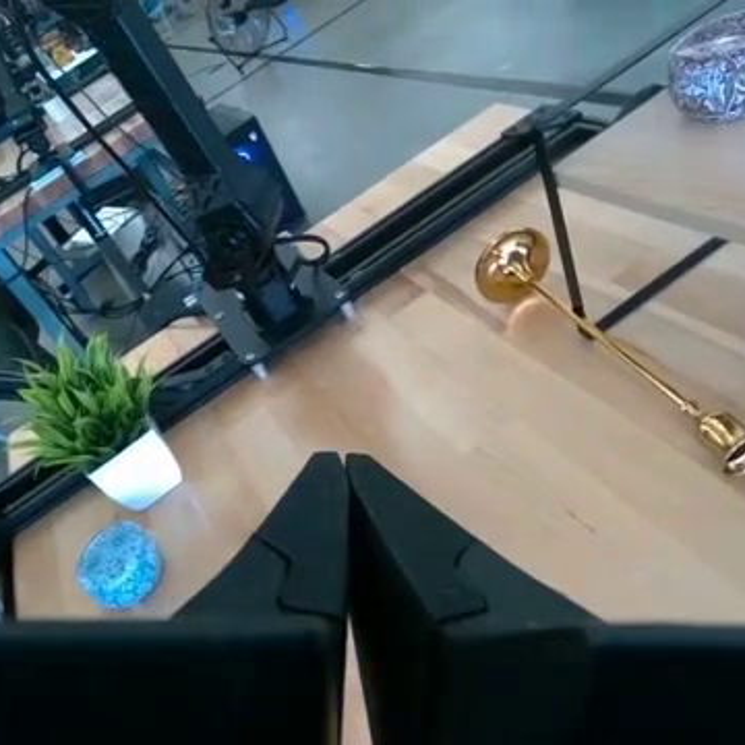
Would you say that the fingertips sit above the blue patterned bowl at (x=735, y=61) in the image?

no

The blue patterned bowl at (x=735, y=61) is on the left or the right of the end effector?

right

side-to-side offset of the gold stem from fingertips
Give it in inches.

9.4 to the right

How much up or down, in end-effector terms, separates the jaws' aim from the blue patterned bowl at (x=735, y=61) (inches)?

3.3 up

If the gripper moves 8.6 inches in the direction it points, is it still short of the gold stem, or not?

yes

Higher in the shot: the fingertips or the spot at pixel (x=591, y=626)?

the fingertips

